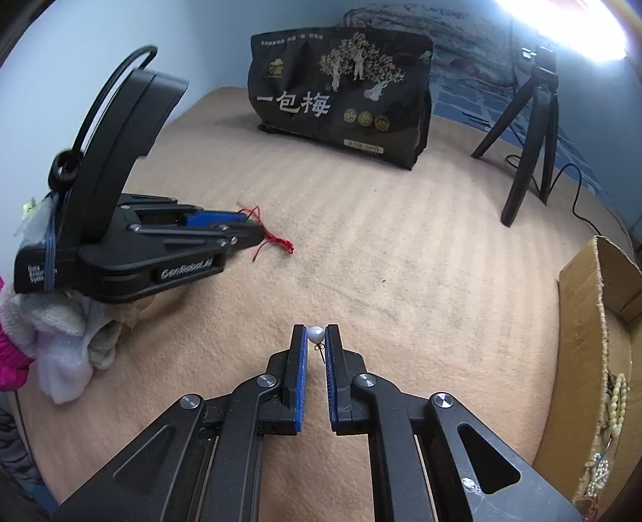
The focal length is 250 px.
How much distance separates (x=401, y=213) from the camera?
0.684 ft

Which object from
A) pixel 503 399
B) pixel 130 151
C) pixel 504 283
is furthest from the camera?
pixel 504 283

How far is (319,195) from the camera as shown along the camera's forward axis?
226 mm

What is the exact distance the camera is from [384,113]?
8.54 inches

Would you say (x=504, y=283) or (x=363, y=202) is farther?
(x=363, y=202)

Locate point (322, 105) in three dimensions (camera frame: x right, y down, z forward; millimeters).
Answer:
(3, -181, 250)

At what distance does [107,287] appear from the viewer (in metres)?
0.076

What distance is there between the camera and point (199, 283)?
174 millimetres

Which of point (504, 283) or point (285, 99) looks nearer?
point (504, 283)

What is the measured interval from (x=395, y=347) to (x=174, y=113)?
1.932ft

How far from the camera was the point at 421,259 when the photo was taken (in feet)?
0.586

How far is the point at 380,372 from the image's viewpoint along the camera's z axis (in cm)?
13.2

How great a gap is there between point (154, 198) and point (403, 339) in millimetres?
207

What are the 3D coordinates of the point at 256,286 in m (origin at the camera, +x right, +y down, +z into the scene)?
(-0.045, 0.018, 0.171)

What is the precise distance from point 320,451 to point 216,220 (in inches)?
6.84

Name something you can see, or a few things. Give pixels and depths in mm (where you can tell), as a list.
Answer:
- white pearl earring [315, 335]: 116 mm
- cardboard box [597, 343]
- red cord [278, 241]

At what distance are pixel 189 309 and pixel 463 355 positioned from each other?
0.191 m

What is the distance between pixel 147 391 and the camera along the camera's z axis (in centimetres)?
12.4
